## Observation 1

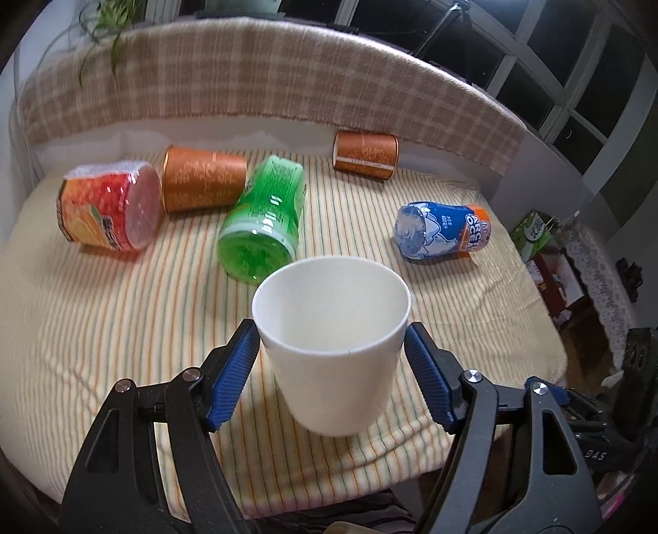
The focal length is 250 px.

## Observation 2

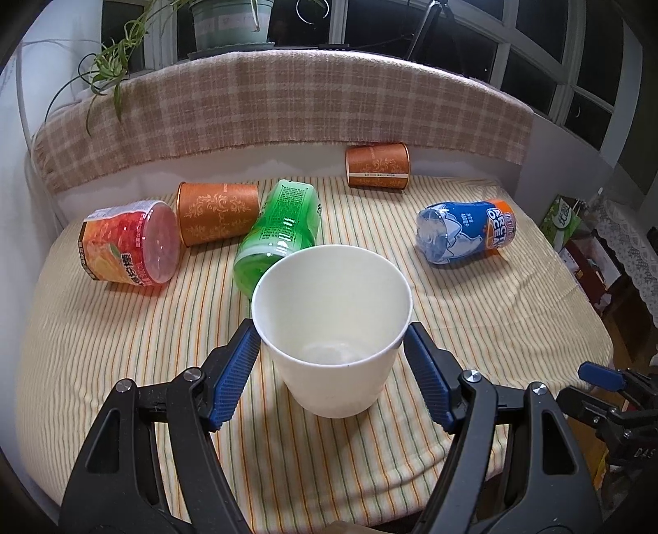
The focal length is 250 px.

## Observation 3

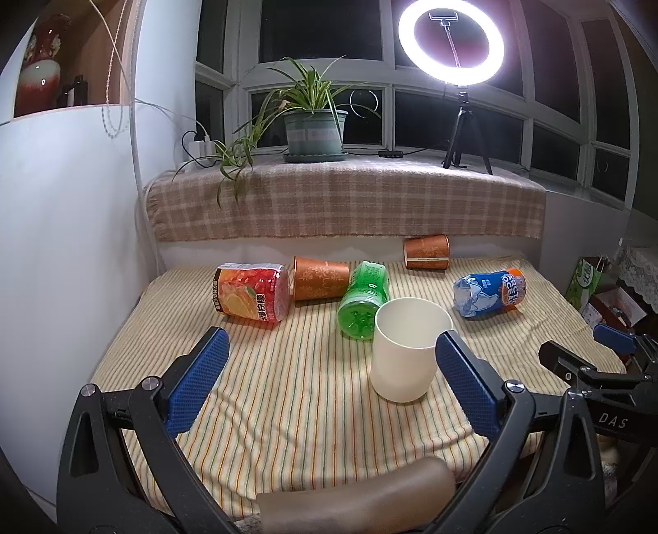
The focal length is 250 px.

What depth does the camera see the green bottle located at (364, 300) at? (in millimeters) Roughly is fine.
301
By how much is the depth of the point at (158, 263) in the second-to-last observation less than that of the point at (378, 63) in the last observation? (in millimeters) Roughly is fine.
700
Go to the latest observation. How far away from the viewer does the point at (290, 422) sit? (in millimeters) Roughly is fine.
216
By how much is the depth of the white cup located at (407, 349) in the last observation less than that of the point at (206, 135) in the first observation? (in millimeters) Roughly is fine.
104
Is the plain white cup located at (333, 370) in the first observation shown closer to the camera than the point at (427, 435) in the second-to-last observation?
yep
